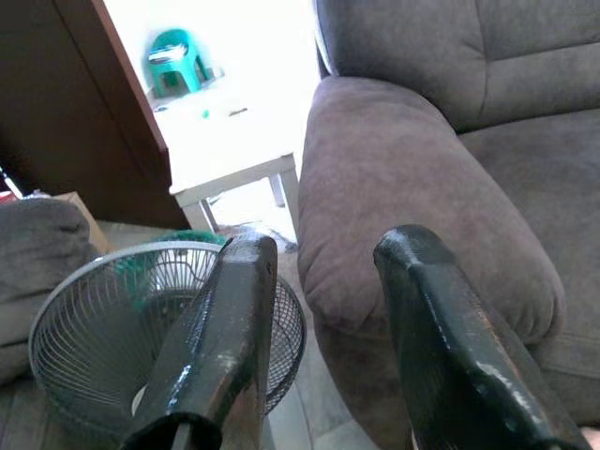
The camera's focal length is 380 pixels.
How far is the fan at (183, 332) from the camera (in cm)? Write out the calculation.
True span ≈ 31.6 cm
Endpoints: (32, 364), (300, 309)
Apparent span = √((300 − 32)² + (364 − 309)²) = 274 px
Depth = focal length × true span ÷ apparent span = 380 × 31.6 ÷ 274 = 43.8 cm
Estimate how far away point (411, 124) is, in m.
0.547
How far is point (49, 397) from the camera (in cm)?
45.2
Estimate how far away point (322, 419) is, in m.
0.790
